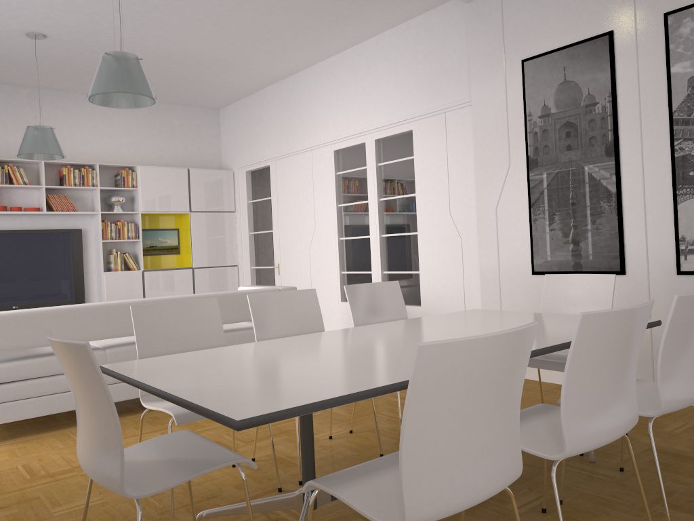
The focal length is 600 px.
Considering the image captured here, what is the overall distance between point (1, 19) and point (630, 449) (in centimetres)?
628

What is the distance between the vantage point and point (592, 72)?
4.49 metres

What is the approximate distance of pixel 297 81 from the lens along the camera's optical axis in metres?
7.86

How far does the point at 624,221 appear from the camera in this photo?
4.36 meters

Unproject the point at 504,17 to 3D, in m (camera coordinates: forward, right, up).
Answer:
(5.11, 1.34, 1.96)

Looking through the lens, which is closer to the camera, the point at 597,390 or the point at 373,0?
the point at 597,390

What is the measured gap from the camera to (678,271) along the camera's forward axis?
407 centimetres

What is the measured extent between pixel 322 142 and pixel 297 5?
2.00 metres

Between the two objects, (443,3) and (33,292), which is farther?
(33,292)

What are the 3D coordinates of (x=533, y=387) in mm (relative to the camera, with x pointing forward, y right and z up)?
(4764, 1480, -1102)

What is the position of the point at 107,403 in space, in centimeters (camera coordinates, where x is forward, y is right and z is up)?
(175, -70, -45)

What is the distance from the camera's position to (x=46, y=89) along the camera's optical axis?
26.4 ft

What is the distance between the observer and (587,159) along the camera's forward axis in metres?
4.55

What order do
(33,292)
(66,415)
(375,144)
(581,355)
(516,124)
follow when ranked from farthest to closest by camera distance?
1. (33,292)
2. (375,144)
3. (516,124)
4. (66,415)
5. (581,355)

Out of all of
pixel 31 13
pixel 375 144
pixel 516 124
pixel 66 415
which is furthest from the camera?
pixel 375 144

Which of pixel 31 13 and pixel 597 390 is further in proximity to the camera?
pixel 31 13

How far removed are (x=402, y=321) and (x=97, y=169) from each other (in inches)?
238

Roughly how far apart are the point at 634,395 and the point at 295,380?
1.22m

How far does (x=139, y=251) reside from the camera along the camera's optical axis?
845cm

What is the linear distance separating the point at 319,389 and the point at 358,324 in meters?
1.95

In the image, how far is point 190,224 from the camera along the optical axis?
8855 millimetres

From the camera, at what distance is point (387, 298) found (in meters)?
4.05

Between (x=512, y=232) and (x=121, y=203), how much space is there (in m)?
5.54
